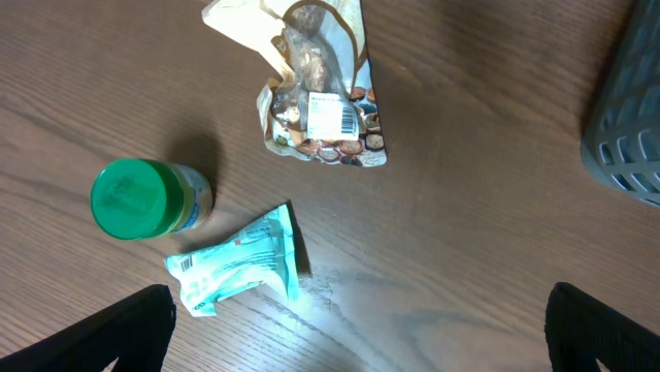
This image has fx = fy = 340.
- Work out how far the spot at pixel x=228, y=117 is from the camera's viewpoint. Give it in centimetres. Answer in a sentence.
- In this image, the depth of the spot at pixel x=228, y=117 is roughly 34.2 cm.
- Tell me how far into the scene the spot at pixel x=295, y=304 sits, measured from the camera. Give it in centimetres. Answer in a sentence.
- The z-distance from the camera to the spot at pixel x=295, y=304 is 32.9 cm.
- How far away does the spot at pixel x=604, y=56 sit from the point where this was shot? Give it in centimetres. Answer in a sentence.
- Seen from the camera, the spot at pixel x=604, y=56 lies at a depth of 30.8 cm.
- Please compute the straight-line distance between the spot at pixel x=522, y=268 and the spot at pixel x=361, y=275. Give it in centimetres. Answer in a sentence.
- A straight line from the spot at pixel x=522, y=268 to the spot at pixel x=361, y=275 would be 15.0 cm long.
